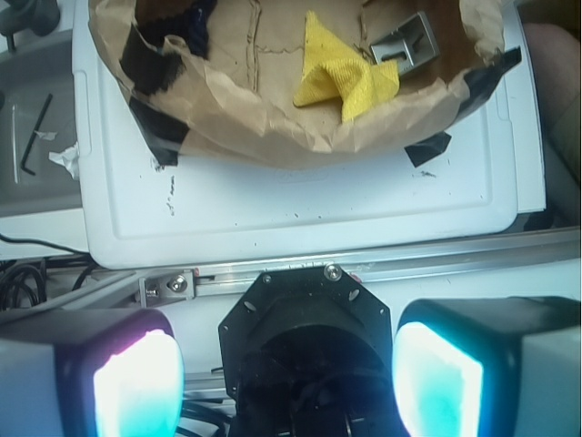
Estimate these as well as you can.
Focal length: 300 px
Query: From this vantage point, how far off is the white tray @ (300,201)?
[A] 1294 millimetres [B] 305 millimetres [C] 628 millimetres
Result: B
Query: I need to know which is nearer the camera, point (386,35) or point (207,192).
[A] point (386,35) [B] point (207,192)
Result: A
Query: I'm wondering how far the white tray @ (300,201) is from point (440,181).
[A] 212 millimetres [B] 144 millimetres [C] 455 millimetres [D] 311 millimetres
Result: B
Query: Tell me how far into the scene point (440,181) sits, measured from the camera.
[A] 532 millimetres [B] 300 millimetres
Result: B
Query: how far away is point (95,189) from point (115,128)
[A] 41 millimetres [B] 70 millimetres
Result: B
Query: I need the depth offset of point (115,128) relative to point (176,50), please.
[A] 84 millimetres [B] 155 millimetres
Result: B
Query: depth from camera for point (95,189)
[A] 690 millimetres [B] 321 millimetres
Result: B
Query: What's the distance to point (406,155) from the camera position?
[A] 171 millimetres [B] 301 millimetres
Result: B
